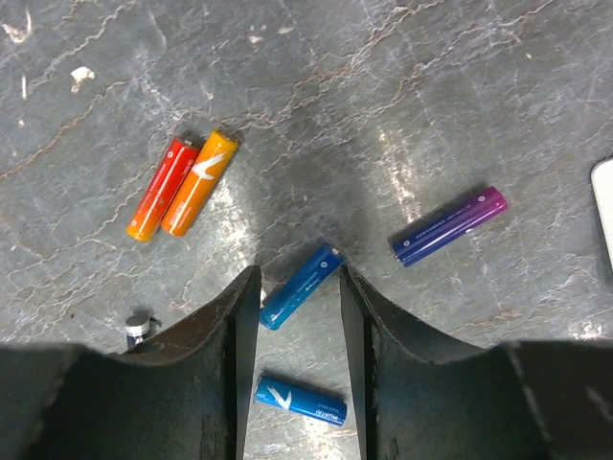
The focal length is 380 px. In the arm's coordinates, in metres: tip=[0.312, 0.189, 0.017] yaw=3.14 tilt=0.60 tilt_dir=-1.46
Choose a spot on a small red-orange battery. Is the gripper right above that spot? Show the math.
Small red-orange battery: at (175, 165)
Going straight down, the gripper lands at: (299, 276)
Error right in the image ≈ -0.043 m
Error up in the image ≈ 0.045 m
Image right, in the arm's axes = (cos(yaw), sin(yaw)) = (cos(3.14), sin(3.14)) = (-1.000, 0.002)
Image up, in the arm's axes = (-sin(yaw), cos(yaw)) = (-0.002, -1.000)
Move = error right * image right + error up * image up = -0.043 * (-1.000, 0.002) + 0.045 * (-0.002, -1.000) = (0.043, -0.045) m
Target = tip + move = (0.312, 0.189) + (0.043, -0.045) = (0.355, 0.144) m
Distance to move = sqrt(0.043^2 + (-0.045)^2) = 0.062 m
Lined up (within 0.02 m)? 0.062 >= 0.02, so no
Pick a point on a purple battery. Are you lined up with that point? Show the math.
Purple battery: at (486, 205)
Going straight down, the gripper lands at: (299, 276)
Error right in the image ≈ 0.067 m
Error up in the image ≈ 0.030 m
Image right, in the arm's axes = (cos(yaw), sin(yaw)) = (cos(3.14), sin(3.14)) = (-1.000, 0.002)
Image up, in the arm's axes = (-sin(yaw), cos(yaw)) = (-0.002, -1.000)
Move = error right * image right + error up * image up = 0.067 * (-1.000, 0.002) + 0.030 * (-0.002, -1.000) = (-0.067, -0.030) m
Target = tip + move = (0.312, 0.189) + (-0.067, -0.030) = (0.245, 0.159) m
Distance to move = sqrt((-0.067)^2 + (-0.030)^2) = 0.073 m
Lined up (within 0.02 m)? 0.073 >= 0.02, so no
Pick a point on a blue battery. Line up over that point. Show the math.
Blue battery: at (288, 397)
Going straight down, the gripper lands at: (299, 276)
Error right in the image ≈ -0.006 m
Error up in the image ≈ -0.058 m
Image right, in the arm's axes = (cos(yaw), sin(yaw)) = (cos(3.14), sin(3.14)) = (-1.000, 0.002)
Image up, in the arm's axes = (-sin(yaw), cos(yaw)) = (-0.002, -1.000)
Move = error right * image right + error up * image up = -0.006 * (-1.000, 0.002) + (-0.058) * (-0.002, -1.000) = (0.006, 0.058) m
Target = tip + move = (0.312, 0.189) + (0.006, 0.058) = (0.318, 0.247) m
Distance to move = sqrt(0.006^2 + 0.058^2) = 0.058 m
Already lined up (within 0.02 m)? 0.058 >= 0.02, so no
